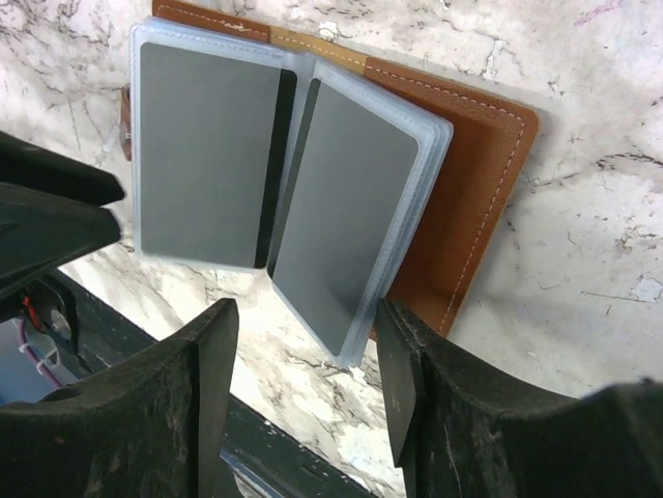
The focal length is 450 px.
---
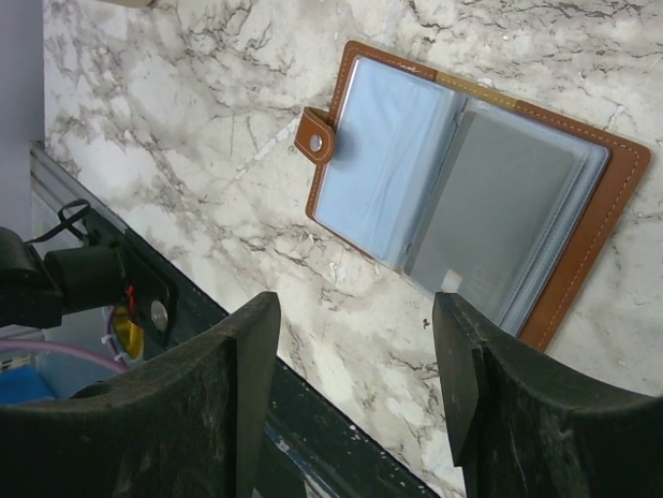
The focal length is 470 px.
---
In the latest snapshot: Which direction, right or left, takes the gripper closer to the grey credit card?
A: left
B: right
B
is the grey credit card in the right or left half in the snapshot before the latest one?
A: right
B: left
B
